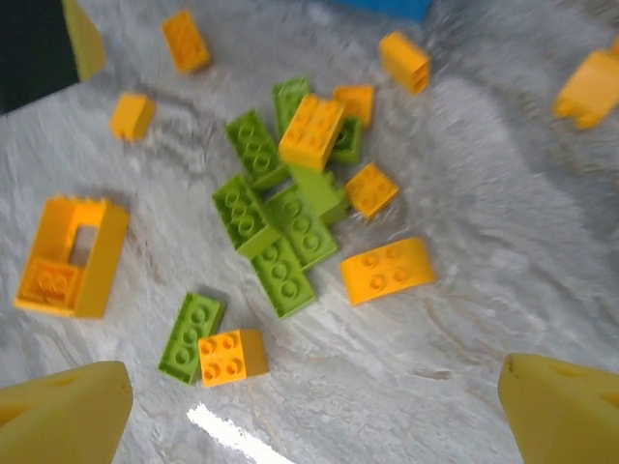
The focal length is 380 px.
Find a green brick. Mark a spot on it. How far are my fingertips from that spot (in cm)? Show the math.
Where the fingertips would meet: at (315, 375), depth ≈ 9.3 cm
Green brick: at (200, 314), depth ≈ 29.5 cm
Forward = object depth − fingertip depth = 29.5 − 9.3 = 20.2 cm
Right of the fingertips ≈ -8.7 cm
Down from the fingertips ≈ 2.9 cm
Distance = √(forward² + right² + down²) = √(20.2² + (-8.7)² + 2.9²) = 22.2 cm
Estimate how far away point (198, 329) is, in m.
0.292
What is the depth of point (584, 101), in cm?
24.8
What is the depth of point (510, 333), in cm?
24.2
